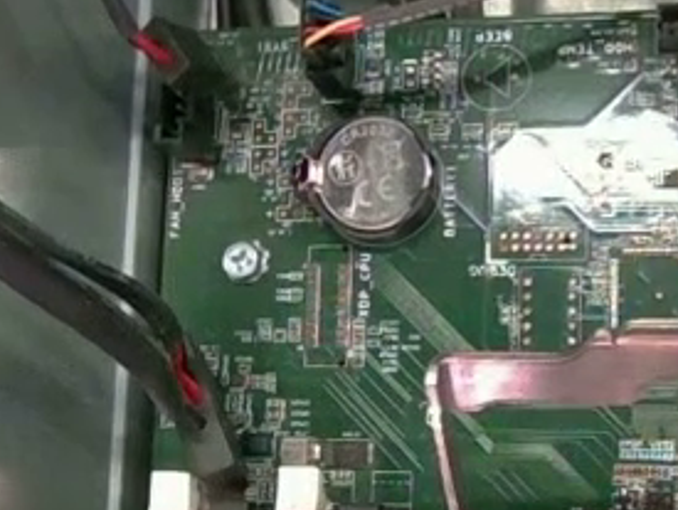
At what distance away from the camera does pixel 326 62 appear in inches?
6.81

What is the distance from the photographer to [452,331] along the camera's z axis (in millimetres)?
167

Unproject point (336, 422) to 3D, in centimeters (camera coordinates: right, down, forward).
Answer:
(0.0, 2.9, 16.9)

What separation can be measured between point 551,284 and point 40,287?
0.269 feet

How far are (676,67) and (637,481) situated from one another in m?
0.071

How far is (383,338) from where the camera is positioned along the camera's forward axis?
170 millimetres

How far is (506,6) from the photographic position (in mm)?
187

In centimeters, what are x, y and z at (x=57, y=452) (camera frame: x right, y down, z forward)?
(-4.2, 3.0, 15.7)

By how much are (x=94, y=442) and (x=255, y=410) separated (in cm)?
2.6

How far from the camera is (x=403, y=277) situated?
17.1cm

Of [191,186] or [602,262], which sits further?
[191,186]

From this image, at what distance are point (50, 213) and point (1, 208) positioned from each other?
1.49 inches

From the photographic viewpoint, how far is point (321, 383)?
171 millimetres

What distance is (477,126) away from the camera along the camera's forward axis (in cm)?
17.3

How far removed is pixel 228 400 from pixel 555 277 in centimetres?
6.1

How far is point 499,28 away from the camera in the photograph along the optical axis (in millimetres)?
176

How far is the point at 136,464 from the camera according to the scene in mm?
174

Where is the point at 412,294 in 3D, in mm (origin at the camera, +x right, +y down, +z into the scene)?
(13, 7, 170)

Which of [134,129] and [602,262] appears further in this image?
[134,129]

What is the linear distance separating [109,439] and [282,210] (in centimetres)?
4.9
